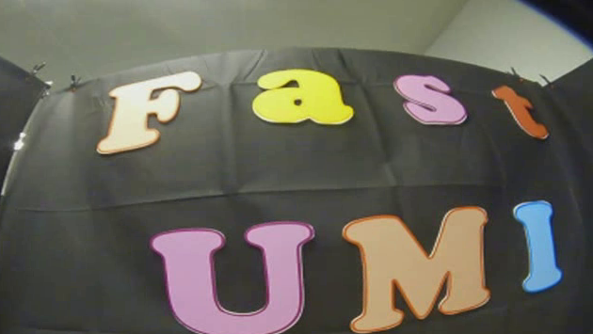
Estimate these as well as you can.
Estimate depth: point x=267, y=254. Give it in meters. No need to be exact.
Looks like 0.54 m.
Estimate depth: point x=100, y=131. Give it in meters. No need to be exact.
Looks like 0.65 m.
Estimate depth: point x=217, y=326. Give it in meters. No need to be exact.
Looks like 0.47 m.
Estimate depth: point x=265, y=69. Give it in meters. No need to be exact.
Looks like 0.80 m.
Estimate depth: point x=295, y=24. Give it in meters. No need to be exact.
Looks like 1.92 m.
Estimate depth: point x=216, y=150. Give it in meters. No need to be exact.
Looks like 0.64 m.
